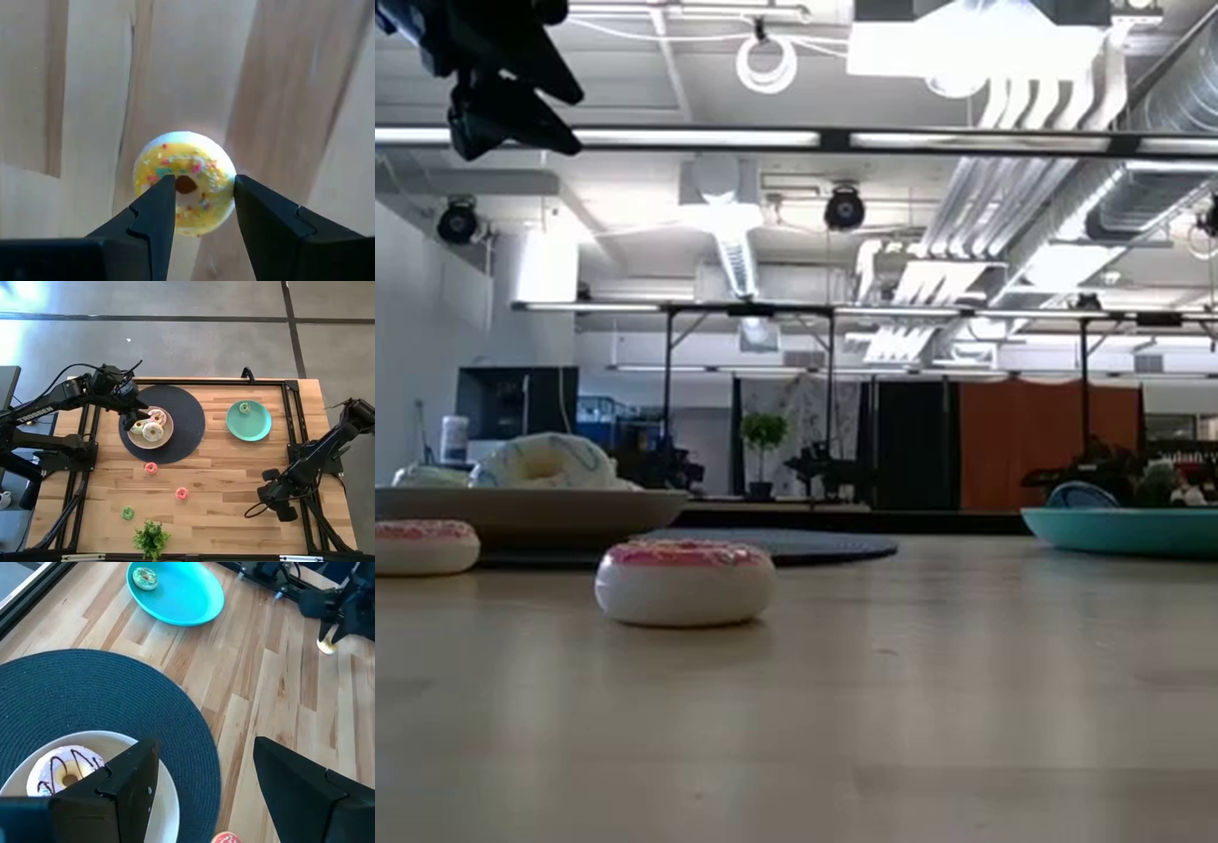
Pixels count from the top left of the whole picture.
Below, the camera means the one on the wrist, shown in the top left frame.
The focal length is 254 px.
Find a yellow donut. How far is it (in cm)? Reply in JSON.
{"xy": [188, 168], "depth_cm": 10.3}
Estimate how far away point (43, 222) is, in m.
0.159
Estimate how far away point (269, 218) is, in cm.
7.2
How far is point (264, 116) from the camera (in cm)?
11.1
